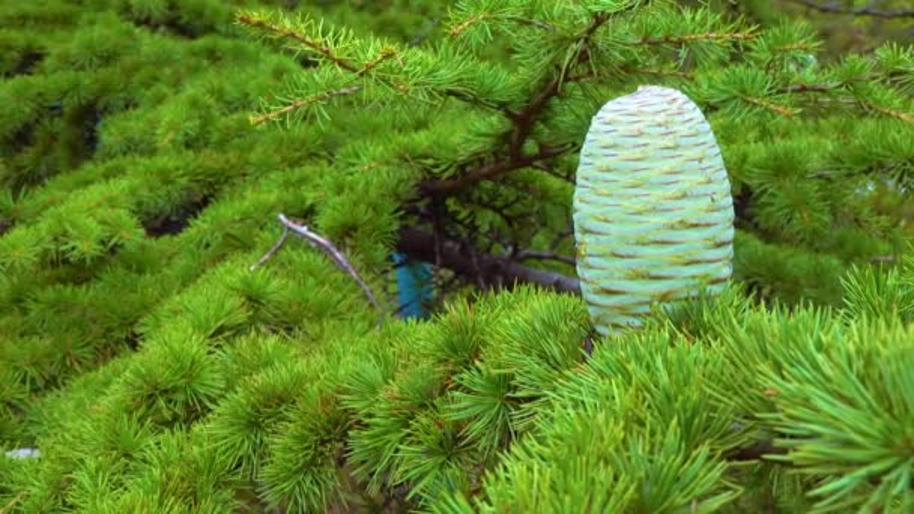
distance to point [798, 185] minus distance to point [755, 92] - 10 cm
distance to point [71, 299] minus distance to point [157, 388] - 18 cm
the conifer branch at [298, 39] depth - 54 cm
measured distance the conifer branch at [298, 39] to point [798, 185] - 32 cm
